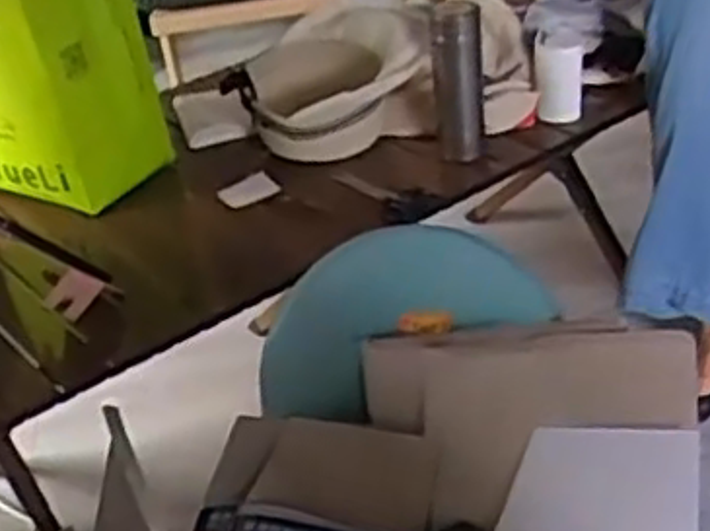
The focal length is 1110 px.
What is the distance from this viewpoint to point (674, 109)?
1493mm

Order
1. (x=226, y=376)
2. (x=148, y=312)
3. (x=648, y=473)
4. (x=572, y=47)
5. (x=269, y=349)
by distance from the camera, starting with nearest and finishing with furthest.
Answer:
(x=648, y=473) < (x=269, y=349) < (x=148, y=312) < (x=572, y=47) < (x=226, y=376)

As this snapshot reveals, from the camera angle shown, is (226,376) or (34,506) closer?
(34,506)

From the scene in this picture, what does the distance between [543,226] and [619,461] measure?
129.5cm

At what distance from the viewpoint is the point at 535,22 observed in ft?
5.43

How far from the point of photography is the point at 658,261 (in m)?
1.61

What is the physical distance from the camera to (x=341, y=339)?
43.69 inches

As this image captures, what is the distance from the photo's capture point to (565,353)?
3.463ft

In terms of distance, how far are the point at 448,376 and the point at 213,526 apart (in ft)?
0.93

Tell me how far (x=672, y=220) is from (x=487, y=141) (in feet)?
0.98

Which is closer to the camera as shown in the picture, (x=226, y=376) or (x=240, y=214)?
(x=240, y=214)

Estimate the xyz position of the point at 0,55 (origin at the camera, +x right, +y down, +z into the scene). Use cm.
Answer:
(-41.9, -24.7, 136.4)

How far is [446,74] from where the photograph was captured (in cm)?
147.8

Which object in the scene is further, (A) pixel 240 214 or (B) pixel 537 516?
(A) pixel 240 214

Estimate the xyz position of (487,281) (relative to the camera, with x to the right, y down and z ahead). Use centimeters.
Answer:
(12.9, 1.6, 107.7)

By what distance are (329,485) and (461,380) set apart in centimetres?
16.8

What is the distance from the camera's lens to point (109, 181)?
150.9cm

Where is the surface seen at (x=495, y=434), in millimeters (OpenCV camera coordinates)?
(137, 166, 1073)

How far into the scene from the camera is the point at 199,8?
9.469ft

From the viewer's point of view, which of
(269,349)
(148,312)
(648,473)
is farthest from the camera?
(148,312)

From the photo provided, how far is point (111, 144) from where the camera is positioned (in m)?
1.48

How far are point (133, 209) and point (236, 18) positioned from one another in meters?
1.52

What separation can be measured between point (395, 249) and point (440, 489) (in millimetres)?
239
